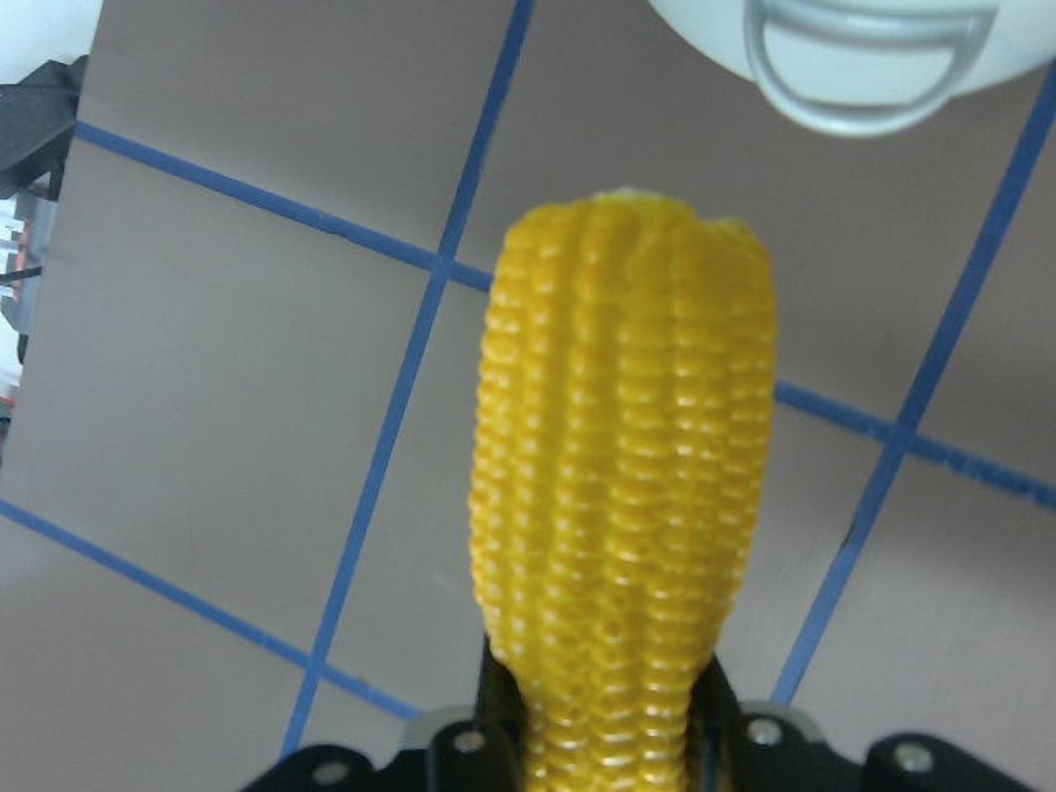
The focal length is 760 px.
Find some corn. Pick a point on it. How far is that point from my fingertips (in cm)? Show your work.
Where the fingertips would meet: at (591, 672), depth ~ 16.0 cm
Corn: at (624, 396), depth ~ 12.8 cm
Forward = object depth - fingertip depth = 12.8 - 16.0 = -3.2 cm
Right of the fingertips ~ 0.3 cm
Down from the fingertips ~ -5.8 cm
Straight-line distance = sqrt(forward**2 + right**2 + down**2) = sqrt((-3.2)**2 + 0.3**2 + (-5.8)**2) = 6.6 cm
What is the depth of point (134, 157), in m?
0.429
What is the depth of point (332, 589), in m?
0.431
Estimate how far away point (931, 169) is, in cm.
33.7
